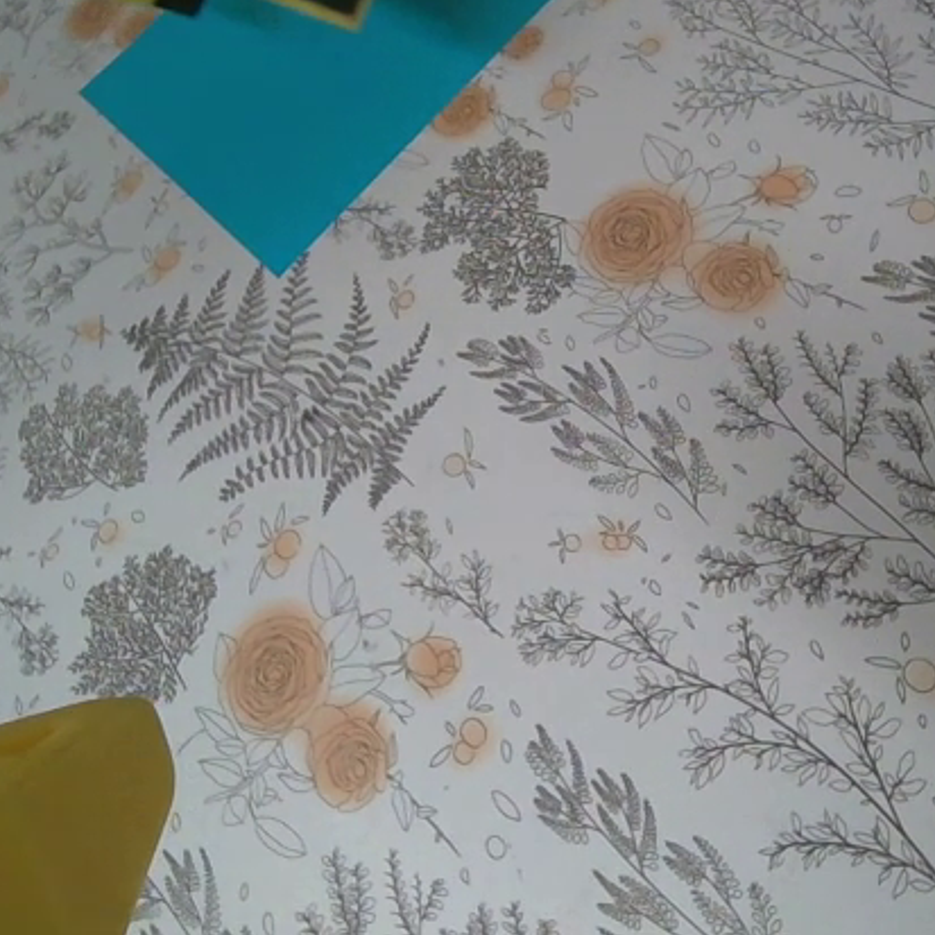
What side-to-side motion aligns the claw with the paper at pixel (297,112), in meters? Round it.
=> My estimate is 0.13 meters to the left.
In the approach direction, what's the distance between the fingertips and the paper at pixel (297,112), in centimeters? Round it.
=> 35 centimeters forward.
